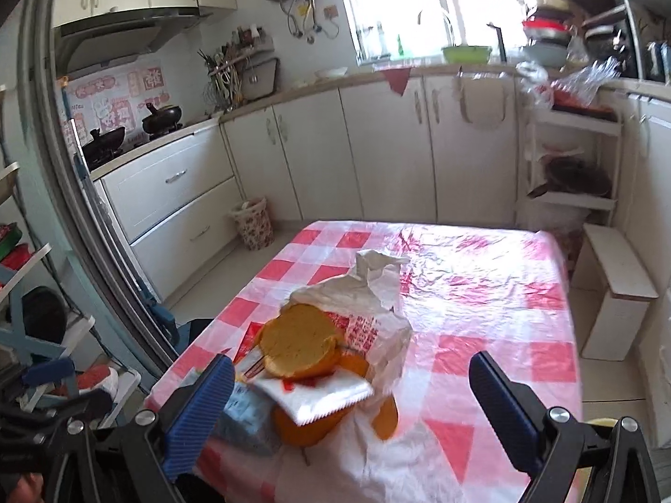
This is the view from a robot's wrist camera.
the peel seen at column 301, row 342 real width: 8 centimetres
